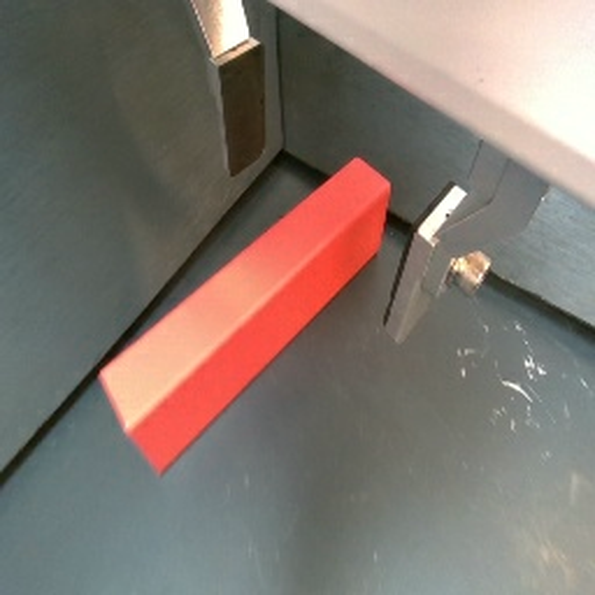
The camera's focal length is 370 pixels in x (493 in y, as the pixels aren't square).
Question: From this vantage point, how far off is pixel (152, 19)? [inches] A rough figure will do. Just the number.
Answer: 8

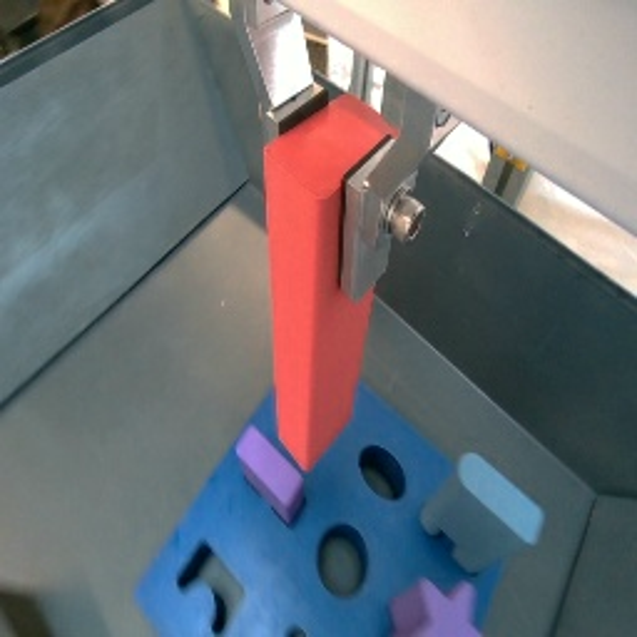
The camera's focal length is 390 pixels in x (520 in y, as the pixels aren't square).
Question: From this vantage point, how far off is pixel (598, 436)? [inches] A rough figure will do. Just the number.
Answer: 14

